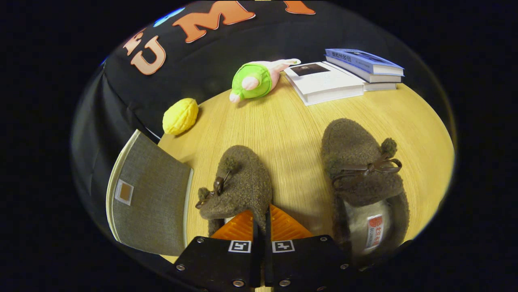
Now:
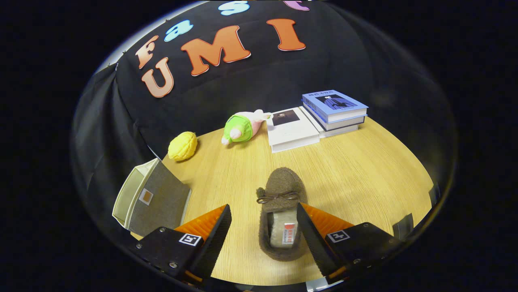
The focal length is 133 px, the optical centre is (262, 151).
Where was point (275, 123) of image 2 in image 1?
[299, 74]
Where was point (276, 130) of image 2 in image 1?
[305, 79]
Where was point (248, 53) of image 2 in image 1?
[252, 14]
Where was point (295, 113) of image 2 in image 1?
[320, 66]
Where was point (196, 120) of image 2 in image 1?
[195, 87]
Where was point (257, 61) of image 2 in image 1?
[263, 21]
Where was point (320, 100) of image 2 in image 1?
[352, 54]
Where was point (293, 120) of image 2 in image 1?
[323, 71]
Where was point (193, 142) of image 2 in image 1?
[193, 108]
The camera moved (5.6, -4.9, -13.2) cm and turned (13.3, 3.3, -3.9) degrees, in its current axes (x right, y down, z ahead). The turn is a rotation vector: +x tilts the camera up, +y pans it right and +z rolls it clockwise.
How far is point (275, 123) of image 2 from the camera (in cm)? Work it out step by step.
Same point in image 1: (299, 74)
Lens distortion: too large to triangulate
Estimated depth ≈ 51.2 cm
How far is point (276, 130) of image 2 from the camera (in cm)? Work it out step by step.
Same point in image 1: (305, 79)
Lens distortion: too large to triangulate
Estimated depth ≈ 46.4 cm
